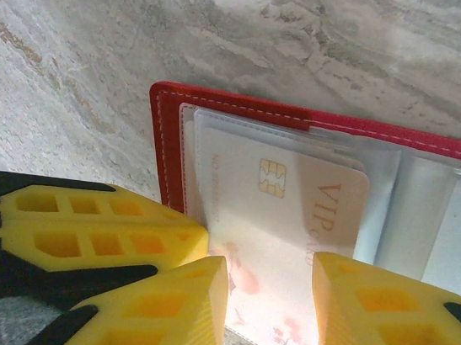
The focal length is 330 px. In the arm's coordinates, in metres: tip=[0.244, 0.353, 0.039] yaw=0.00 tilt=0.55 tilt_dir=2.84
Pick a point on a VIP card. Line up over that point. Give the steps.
VIP card: pixel (282, 196)
Spot straight below the gripper: (291, 245)
Error right in the image: about -0.002 m
Error up in the image: about 0.017 m
Image right, in the arm's axes = (cos(yaw), sin(yaw)) = (cos(0.00), sin(0.00)) = (1.000, 0.000)
Image up, in the arm's axes = (-sin(yaw), cos(yaw)) = (0.000, 1.000)
Move = error right * image right + error up * image up = -0.002 * (1.000, 0.000) + 0.017 * (0.000, 1.000) = (-0.002, 0.017) m
Goal = tip + move = (0.244, 0.353) + (-0.002, 0.017) = (0.242, 0.370) m
Length of the move = sqrt((-0.002)^2 + 0.017^2) = 0.017 m
Already lined up (within 0.02 m)? 0.017 < 0.02, so yes
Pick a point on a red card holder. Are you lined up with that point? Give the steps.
Red card holder: pixel (168, 145)
Spot straight below the gripper: (291, 245)
Error right in the image: about -0.051 m
Error up in the image: about 0.026 m
Image right, in the arm's axes = (cos(yaw), sin(yaw)) = (cos(0.00), sin(0.00)) = (1.000, 0.000)
Image up, in the arm's axes = (-sin(yaw), cos(yaw)) = (0.000, 1.000)
Move = error right * image right + error up * image up = -0.051 * (1.000, 0.000) + 0.026 * (0.000, 1.000) = (-0.051, 0.026) m
Goal = tip + move = (0.244, 0.353) + (-0.051, 0.026) = (0.193, 0.379) m
Length of the move = sqrt((-0.051)^2 + 0.026^2) = 0.057 m
Lined up (within 0.02 m)? 0.057 >= 0.02, so no
